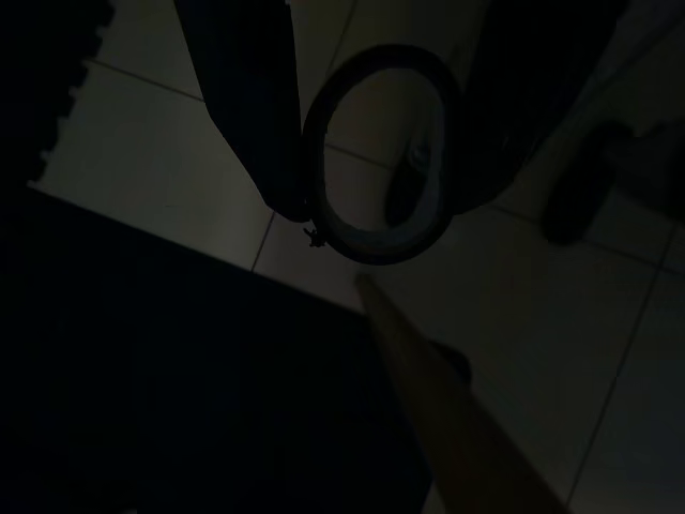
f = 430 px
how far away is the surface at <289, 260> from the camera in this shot 0.687m
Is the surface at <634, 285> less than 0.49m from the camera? Nope
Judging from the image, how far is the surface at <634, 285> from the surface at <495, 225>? 0.246m
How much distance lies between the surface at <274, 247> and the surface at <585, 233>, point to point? 0.493m
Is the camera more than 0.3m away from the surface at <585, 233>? Yep
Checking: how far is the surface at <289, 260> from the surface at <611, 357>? 0.533m
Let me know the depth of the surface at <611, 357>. 0.687m
